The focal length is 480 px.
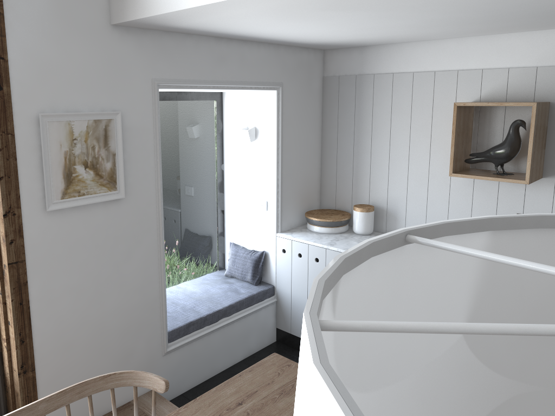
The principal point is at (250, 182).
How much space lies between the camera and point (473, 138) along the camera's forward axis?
3.12m

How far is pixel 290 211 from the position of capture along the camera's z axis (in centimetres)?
377

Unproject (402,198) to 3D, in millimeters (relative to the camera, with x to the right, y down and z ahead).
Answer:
(1126, 119, 3521)

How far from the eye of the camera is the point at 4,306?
233 centimetres

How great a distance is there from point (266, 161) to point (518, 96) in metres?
1.72

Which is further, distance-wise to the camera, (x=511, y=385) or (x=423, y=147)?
(x=423, y=147)

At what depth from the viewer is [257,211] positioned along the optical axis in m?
3.79

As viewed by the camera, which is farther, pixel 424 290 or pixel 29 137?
pixel 29 137

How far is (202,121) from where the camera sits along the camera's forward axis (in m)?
3.78

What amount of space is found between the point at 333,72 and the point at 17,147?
2462mm

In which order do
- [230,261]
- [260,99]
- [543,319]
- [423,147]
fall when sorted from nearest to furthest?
[543,319] → [423,147] → [260,99] → [230,261]

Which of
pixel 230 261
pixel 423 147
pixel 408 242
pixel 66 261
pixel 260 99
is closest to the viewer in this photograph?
pixel 408 242

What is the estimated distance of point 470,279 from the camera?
1.24 ft

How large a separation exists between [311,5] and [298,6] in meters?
0.06

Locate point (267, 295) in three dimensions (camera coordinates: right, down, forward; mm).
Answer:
(139, 875, 3700)

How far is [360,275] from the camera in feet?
1.01

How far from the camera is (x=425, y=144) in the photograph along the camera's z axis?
3355mm

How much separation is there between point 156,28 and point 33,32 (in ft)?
2.14

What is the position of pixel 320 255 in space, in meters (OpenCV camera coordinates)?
(0.50, 0.52, 3.40)

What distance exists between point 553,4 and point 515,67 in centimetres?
95

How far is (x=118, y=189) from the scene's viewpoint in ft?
8.55

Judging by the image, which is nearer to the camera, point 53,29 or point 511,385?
point 511,385

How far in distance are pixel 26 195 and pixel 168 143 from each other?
4.65ft
